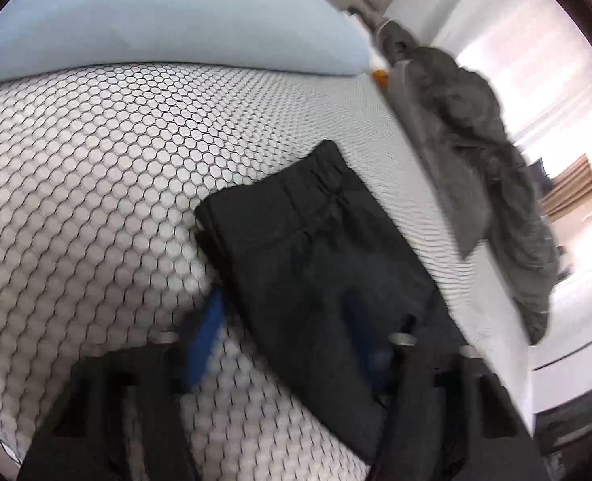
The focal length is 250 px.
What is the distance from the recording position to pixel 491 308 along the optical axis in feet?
1.430

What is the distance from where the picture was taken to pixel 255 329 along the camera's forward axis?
0.406ft

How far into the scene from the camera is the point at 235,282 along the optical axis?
0.122 metres

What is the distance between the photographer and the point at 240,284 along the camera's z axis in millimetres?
123

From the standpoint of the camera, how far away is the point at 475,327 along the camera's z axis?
35.1 cm

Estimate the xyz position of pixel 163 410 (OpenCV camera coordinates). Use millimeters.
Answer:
(-31, 42, 44)

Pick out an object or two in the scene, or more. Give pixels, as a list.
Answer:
- pants (315, 255)

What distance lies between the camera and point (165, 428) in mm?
39

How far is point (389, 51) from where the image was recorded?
0.815 metres

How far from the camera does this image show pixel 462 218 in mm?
456
